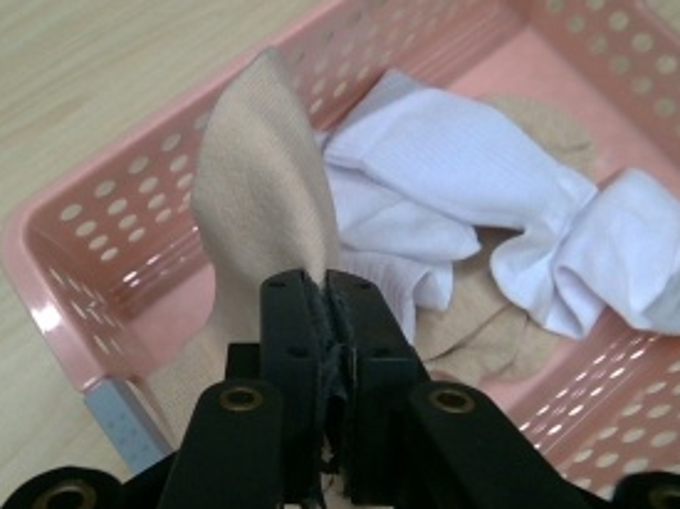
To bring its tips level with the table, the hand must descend 144 mm.
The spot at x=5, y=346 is 0 mm above the table.
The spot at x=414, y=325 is 31 mm above the table.
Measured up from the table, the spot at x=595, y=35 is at 27 mm.
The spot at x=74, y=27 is 0 mm above the table.
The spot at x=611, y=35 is 33 mm above the table.
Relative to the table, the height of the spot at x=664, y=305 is 17 mm.
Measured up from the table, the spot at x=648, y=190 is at 16 mm.
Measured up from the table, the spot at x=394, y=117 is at 25 mm.
